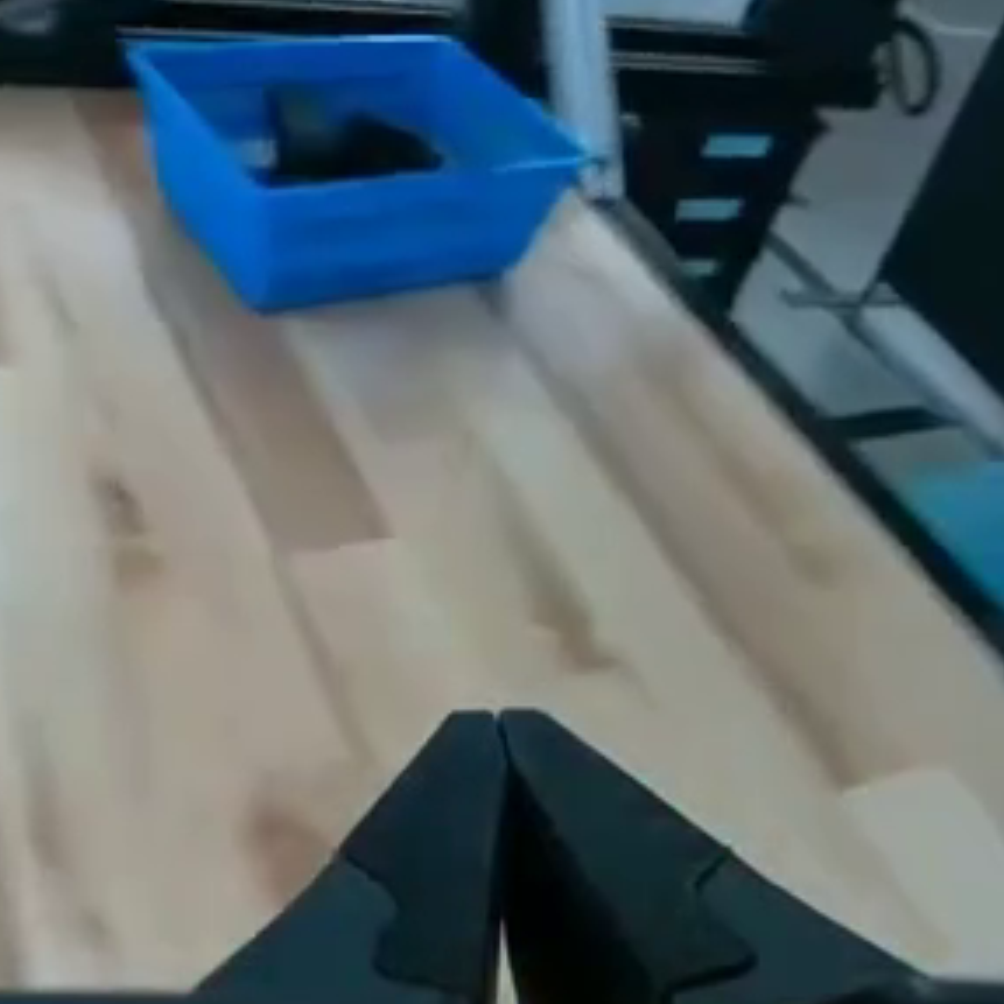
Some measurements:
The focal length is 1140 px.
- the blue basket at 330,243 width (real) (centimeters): 16
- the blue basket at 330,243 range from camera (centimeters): 41
